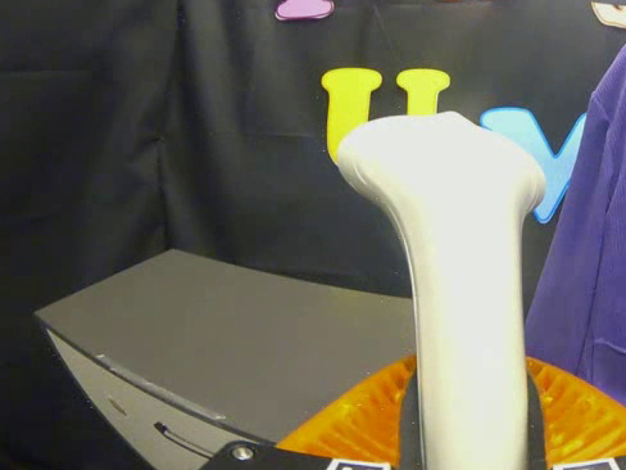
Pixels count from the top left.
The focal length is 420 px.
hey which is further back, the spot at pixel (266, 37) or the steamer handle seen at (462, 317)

the spot at pixel (266, 37)

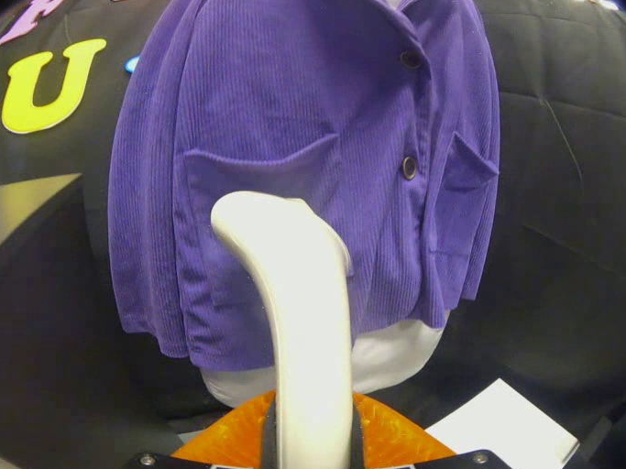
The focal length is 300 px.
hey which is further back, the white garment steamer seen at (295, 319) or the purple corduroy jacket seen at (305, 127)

the purple corduroy jacket

